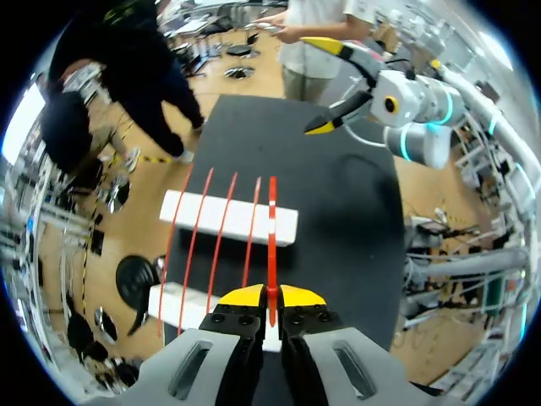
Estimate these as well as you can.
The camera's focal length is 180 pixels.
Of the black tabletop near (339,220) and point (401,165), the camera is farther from point (401,165).
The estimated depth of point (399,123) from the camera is 18.6 centimetres.
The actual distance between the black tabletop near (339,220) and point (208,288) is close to 38.3 centimetres.
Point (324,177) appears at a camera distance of 50.0 centimetres.
